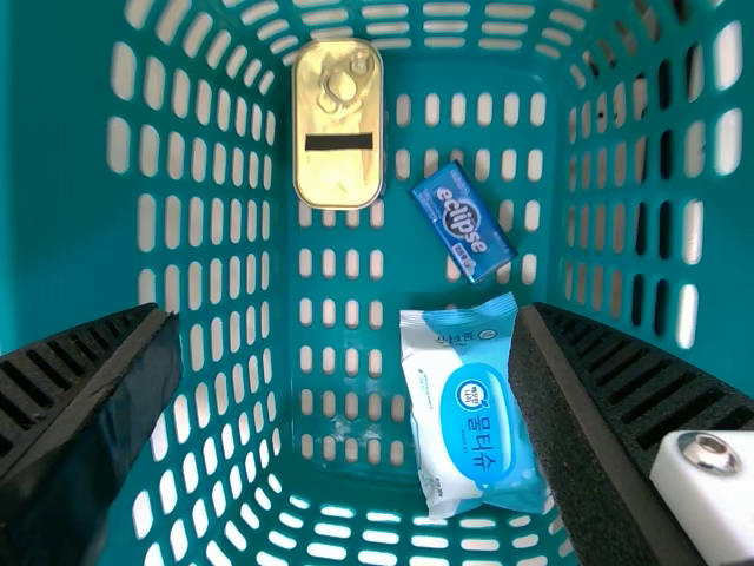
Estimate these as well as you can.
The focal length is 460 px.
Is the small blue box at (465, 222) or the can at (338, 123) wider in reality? can
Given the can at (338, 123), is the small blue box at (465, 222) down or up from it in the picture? down
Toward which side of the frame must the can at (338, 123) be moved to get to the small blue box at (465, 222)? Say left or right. right
